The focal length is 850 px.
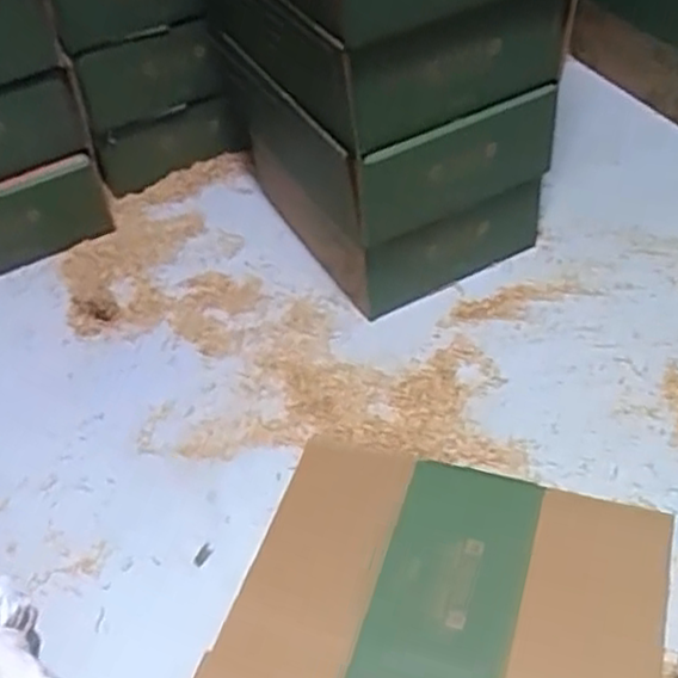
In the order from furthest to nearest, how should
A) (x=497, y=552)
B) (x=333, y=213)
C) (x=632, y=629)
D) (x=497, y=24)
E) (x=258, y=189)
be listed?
(x=258, y=189) → (x=333, y=213) → (x=497, y=24) → (x=497, y=552) → (x=632, y=629)

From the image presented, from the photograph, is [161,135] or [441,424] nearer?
[441,424]

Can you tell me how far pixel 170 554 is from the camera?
618mm

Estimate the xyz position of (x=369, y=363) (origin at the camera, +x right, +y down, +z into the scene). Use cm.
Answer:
(2.7, 2.1, 73.9)

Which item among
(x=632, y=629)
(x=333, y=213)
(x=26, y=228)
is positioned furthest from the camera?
(x=26, y=228)

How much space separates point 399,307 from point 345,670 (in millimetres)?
345

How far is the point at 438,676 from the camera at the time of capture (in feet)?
1.725

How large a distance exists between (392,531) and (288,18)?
0.400 m

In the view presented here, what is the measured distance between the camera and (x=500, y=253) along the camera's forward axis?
2.690ft

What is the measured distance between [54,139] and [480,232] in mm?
419

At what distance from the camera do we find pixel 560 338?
0.735 meters

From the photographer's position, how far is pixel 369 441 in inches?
26.04

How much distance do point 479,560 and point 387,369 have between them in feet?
0.669

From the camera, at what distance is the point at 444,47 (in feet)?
2.171

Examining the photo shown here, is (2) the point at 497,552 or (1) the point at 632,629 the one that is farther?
(2) the point at 497,552

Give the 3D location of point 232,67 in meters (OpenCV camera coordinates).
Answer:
(-0.106, -0.271, 0.847)

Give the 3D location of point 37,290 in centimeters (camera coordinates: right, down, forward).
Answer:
(-29.9, -4.8, 85.6)

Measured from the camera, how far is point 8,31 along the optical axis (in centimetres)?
74.9

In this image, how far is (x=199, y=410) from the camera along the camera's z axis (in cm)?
71.1

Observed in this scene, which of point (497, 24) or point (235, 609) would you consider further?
point (497, 24)

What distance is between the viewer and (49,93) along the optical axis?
0.796 m

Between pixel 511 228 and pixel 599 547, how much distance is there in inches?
13.64

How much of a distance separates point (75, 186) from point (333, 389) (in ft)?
1.162
